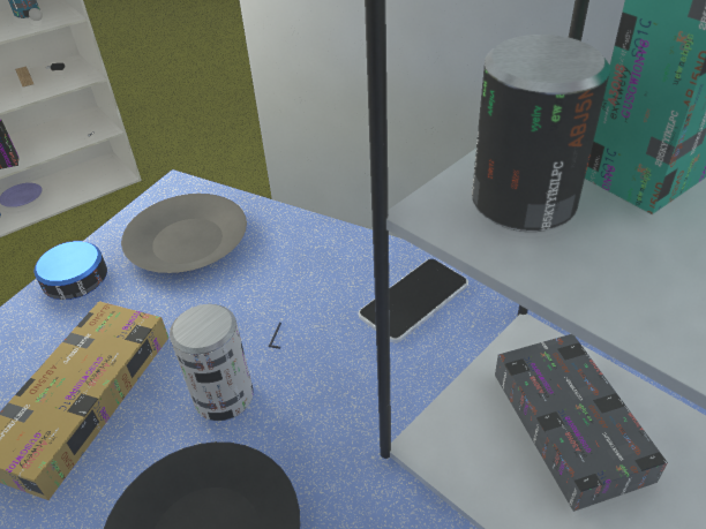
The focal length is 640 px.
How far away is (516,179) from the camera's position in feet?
1.314

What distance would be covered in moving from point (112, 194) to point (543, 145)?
7.853 feet

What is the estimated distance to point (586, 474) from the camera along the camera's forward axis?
0.586 m

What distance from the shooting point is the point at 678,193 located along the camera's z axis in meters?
0.447

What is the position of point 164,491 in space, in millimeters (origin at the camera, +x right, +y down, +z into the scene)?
(-184, 222, 637)

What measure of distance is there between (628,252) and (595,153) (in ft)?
0.272

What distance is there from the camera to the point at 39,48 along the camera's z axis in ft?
7.695

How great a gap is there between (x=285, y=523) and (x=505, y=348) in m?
0.315

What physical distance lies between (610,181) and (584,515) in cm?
32.8

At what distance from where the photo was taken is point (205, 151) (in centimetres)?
271.6

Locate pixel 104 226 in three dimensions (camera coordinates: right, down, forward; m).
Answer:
(-0.370, -0.057, 0.963)

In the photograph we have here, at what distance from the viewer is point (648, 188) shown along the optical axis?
0.429 m

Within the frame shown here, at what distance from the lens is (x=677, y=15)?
360 millimetres

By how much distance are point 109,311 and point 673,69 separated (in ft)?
2.143

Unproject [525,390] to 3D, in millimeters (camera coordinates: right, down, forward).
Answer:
(177, 129, 656)

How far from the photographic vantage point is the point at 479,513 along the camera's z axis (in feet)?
1.982

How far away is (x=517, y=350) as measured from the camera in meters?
0.693
